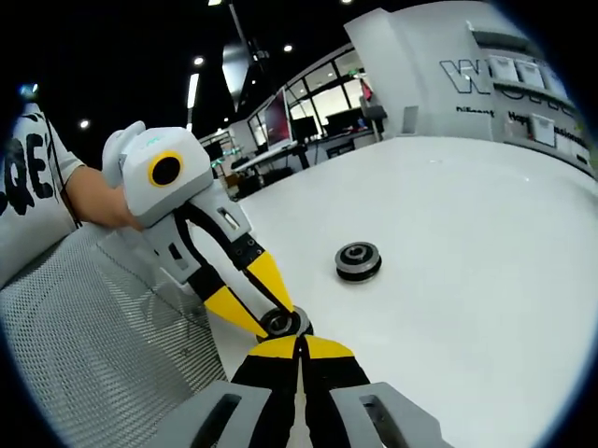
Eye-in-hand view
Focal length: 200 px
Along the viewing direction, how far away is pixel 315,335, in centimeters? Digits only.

13.7

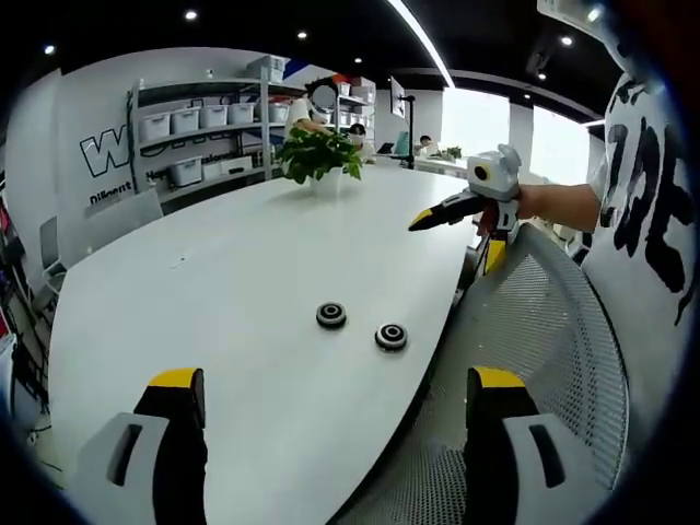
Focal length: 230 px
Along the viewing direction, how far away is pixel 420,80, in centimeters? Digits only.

380.1

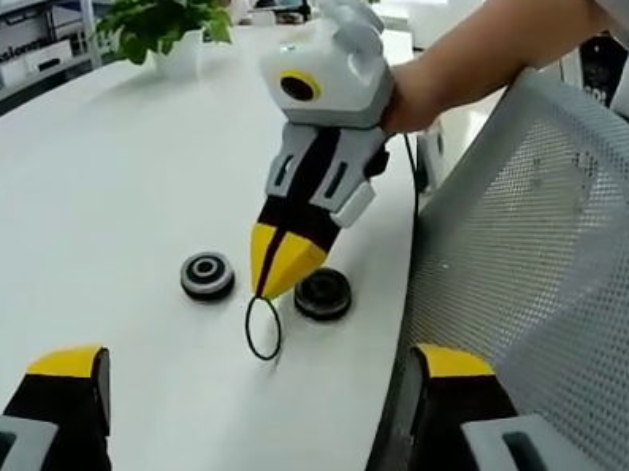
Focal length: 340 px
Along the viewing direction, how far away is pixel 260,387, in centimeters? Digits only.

20.5

